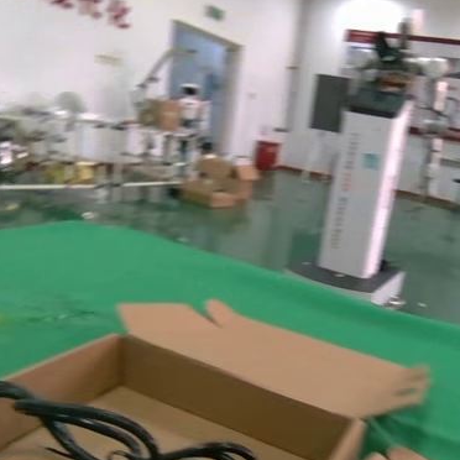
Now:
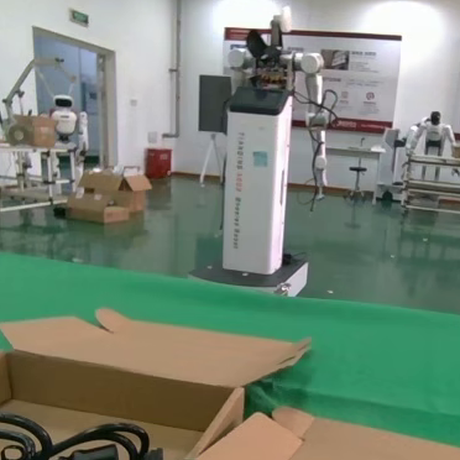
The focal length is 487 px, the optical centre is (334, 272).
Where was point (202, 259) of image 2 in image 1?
[296, 253]
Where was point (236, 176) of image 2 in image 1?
[344, 176]
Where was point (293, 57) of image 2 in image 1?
[416, 61]
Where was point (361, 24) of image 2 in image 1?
out of view
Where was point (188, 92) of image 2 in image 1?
[303, 89]
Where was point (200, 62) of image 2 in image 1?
[319, 61]
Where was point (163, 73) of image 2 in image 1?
[283, 70]
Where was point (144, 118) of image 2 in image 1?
[259, 111]
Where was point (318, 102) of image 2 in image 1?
[437, 108]
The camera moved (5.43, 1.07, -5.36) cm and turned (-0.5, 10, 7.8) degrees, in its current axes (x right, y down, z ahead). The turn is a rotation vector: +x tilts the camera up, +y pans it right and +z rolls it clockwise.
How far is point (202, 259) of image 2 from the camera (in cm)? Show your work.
Same point in image 1: (296, 253)
Lens distortion: small
With the camera's turn undone = (296, 253) rotated by (0.5, -10, -7.8) degrees = (206, 260)
Disparity in x = 206 - 202 = 4 px, too small to triangulate
Estimated depth ≈ 382.5 cm
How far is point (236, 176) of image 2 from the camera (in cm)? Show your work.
Same point in image 1: (344, 176)
Lens distortion: small
With the camera's turn undone = (344, 176) rotated by (0.5, -10, -7.8) degrees = (245, 176)
Disparity in x = 245 - 236 = 9 px, too small to triangulate
Estimated depth ≈ 252.0 cm
